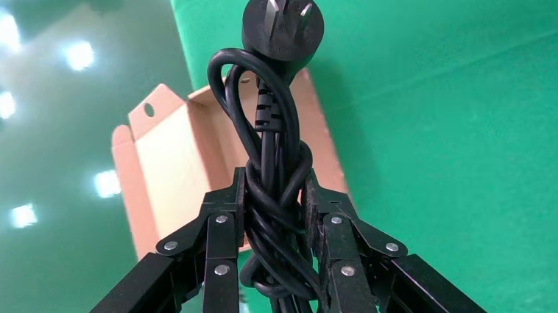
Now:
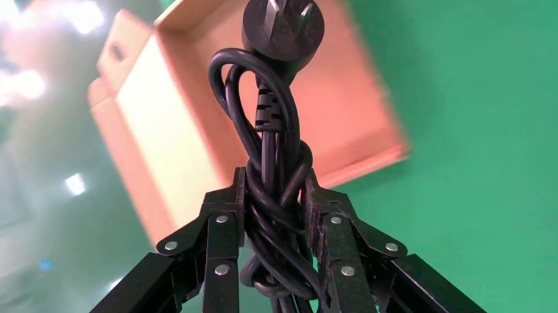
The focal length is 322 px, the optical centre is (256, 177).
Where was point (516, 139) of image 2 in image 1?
[424, 218]
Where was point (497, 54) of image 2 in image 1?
[413, 159]
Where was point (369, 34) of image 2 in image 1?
[333, 131]
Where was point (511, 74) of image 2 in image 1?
[422, 174]
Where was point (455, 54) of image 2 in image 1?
[388, 154]
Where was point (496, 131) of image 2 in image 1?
[412, 210]
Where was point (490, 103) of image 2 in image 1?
[409, 191]
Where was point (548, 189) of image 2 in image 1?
[443, 257]
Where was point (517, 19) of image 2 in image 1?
[426, 140]
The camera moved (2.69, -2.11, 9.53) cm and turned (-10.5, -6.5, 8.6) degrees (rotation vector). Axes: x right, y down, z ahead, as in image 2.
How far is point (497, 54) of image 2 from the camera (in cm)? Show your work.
Match in image 1: (413, 159)
Lens distortion: small
Without the rotation = (413, 159) rotated by (10.5, 6.5, -8.6) degrees = (458, 66)
Shift in x = 458 - 497 = -39 px
Pixels from centre = 458 - 256 = 202 px
Depth = (focal length · move right - pixels from centre · move ahead) / shift = (322 · 2.69 - 202 · 9.53) / (-39) = (866.18 - 1925.06) / (-39) = -1058.88 / (-39) = 27.2 cm
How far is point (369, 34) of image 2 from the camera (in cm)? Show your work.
Match in image 1: (333, 131)
Lens distortion: small
Without the rotation = (333, 131) rotated by (10.5, 6.5, -8.6) degrees = (364, 51)
Shift in y = 51 - 34 = 17 px
Pixels from centre = 51 - 177 = -126 px
Depth = (focal length · move down - pixels from centre · move ahead) / shift = (322 · (-2.11) - (-126) · 9.53) / 17 = (-679.42 - (-1200.78)) / 17 = 521.36 / 17 = 30.7 cm
